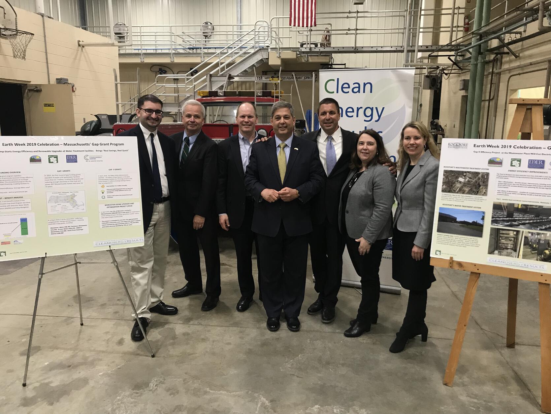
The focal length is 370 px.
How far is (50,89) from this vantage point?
7980 mm

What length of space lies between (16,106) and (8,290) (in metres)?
5.94

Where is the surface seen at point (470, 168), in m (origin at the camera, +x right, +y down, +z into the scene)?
(1.17, -0.23, 2.24)

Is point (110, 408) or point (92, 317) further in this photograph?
point (92, 317)

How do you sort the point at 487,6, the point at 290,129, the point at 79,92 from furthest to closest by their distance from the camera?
the point at 79,92 → the point at 487,6 → the point at 290,129

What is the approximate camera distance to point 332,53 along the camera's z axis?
10.5 meters

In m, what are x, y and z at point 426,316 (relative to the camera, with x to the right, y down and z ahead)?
(1.36, 0.99, 3.36)

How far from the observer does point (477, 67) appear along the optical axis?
23.8 ft

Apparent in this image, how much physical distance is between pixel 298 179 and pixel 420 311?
4.38 ft

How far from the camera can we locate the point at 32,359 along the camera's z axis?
2668 mm

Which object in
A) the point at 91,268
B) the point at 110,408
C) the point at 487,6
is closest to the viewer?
the point at 110,408

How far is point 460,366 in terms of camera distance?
2.63 metres

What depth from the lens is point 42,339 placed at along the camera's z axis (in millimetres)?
2943

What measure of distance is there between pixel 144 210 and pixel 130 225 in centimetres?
29

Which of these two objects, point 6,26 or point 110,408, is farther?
point 6,26

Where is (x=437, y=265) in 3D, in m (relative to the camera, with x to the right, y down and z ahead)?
(1.01, 0.37, 2.34)

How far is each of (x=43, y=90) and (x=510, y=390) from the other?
931 centimetres

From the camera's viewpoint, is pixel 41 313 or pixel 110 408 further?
pixel 41 313

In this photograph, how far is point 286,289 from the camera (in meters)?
3.12

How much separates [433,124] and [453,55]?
1822 millimetres

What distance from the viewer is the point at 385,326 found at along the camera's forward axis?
125 inches

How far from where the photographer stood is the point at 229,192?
3.23 meters

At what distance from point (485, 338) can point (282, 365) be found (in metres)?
1.69
